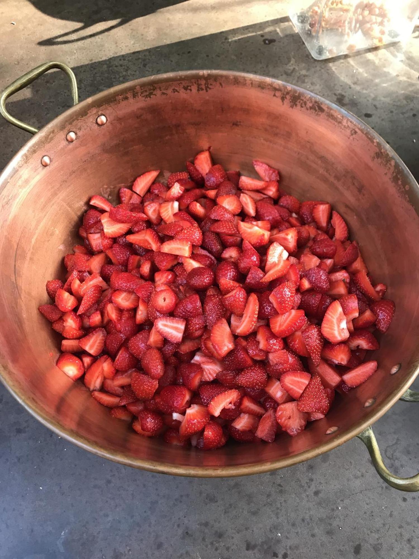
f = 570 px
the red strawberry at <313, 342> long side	0.034 m
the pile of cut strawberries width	0.303 m
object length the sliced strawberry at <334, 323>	0.036 m
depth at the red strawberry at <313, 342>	0.479 m
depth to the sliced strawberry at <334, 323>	0.484 m
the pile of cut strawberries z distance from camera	0.493 m
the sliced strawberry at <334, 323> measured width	0.021 m
